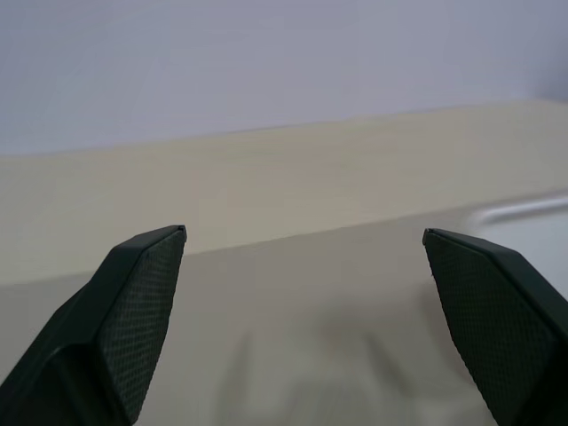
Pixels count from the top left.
Point 463,335 has a depth from the camera of 8.1 centimeters.
Point 122,345 appears at a camera distance of 6.3 centimeters.
Measured in 3D, the distance from point 508,389 to point 137,279 is 7.5 centimeters.
The estimated depth of point 131,410 from the camera is 6.6 centimeters.
The scene depth at point 508,389 is 6.6 centimeters.
The depth of point 489,287 is 7.2 centimeters.
The estimated distance from point 489,287 to point 122,345 is 7.3 centimeters.
